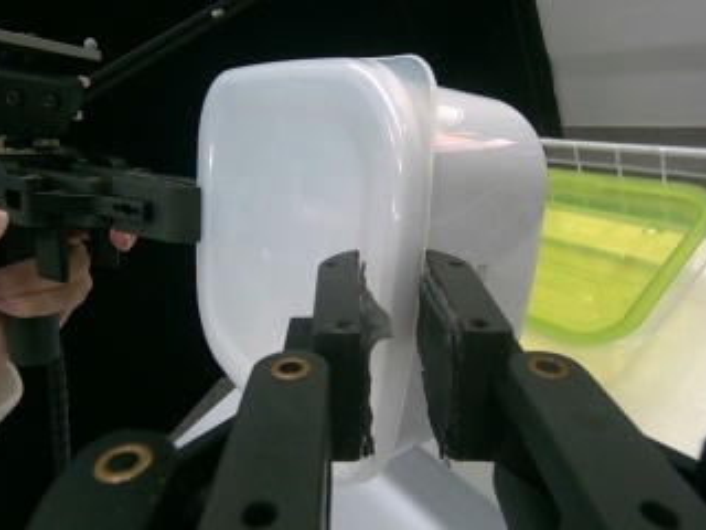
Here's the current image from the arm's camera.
The spot at pixel (199, 87) from the spot at pixel (45, 67), distance (meters)? Just the number. 0.945
Between the spot at pixel (199, 87) and the spot at pixel (643, 45), which is nearer the lens? spot at pixel (199, 87)
What's the range from the camera to the spot at pixel (45, 67) (meters)? Just the number. 0.231
